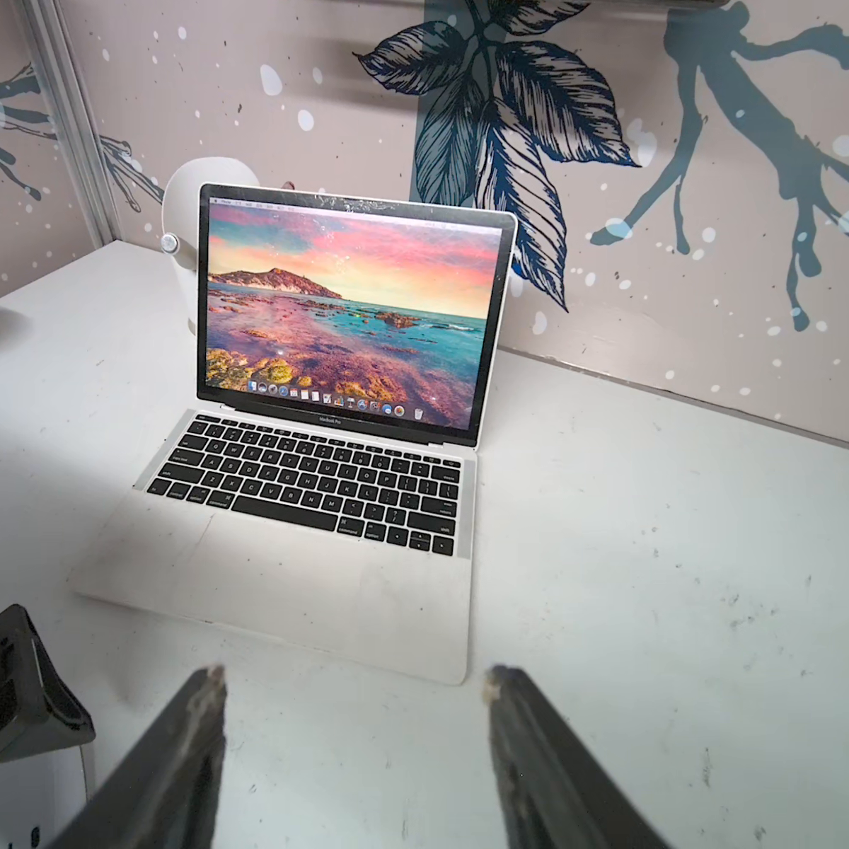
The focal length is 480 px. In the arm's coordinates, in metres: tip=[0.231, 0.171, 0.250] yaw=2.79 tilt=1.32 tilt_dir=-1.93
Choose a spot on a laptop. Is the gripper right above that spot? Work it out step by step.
Laptop: pixel (294, 523)
Going straight down, the gripper lands: below the image
Error right in the image ≈ -0.049 m
Error up in the image ≈ 0.220 m
Image right, in the arm's axes = (cos(yaw), sin(yaw)) = (cos(2.79), sin(2.79)) = (-0.939, 0.344)
Image up, in the arm's axes = (-sin(yaw), cos(yaw)) = (-0.344, -0.939)
Move = error right · image right + error up · image up = -0.049 · (-0.939, 0.344) + 0.220 · (-0.344, -0.939) = (-0.030, -0.223) m
Goal = tip + move = (0.231, 0.171) + (-0.030, -0.223) = (0.201, -0.052) m
Distance to move = √((-0.030)² + (-0.223)²) = 0.225 m
Lined up (within 0.02 m)? 0.225 ≥ 0.02, so no
